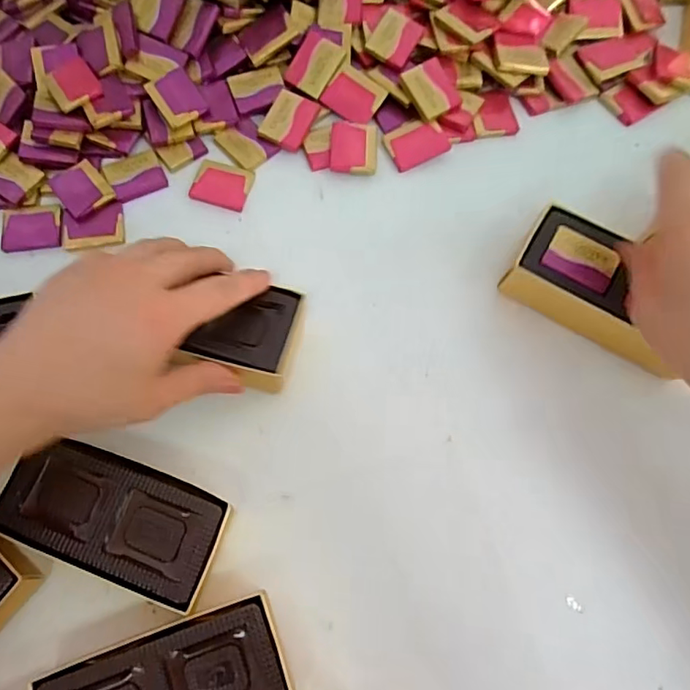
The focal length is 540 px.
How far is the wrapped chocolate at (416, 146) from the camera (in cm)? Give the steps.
Edge pixels: (392, 161), (447, 134)
Real span ≈ 4.3 cm
Span in the image = √((447 − 392)² + (161 − 134)²) = 61 px
Distance = focal length × real span ÷ span in the image = 540 × 4.3 ÷ 61 = 38.1 cm
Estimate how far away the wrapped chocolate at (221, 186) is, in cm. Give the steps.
Edge pixels: (194, 177), (248, 194)
Real span ≈ 4.0 cm
Span in the image = √((248 − 194)² + (194 − 177)²) = 57 px
Distance = focal length × real span ÷ span in the image = 540 × 4.0 ÷ 57 = 37.9 cm
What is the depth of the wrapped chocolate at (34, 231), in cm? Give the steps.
Edge pixels: (1, 229), (61, 229)
Real span ≈ 4.0 cm
Span in the image = 61 − 1 = 60 px
Distance = focal length × real span ÷ span in the image = 540 × 4.0 ÷ 60 = 36.0 cm
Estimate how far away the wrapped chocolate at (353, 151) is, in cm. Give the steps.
Edge pixels: (352, 122), (352, 174)
Real span ≈ 3.7 cm
Span in the image = 174 − 122 = 52 px
Distance = focal length × real span ÷ span in the image = 540 × 3.7 ÷ 52 = 38.4 cm
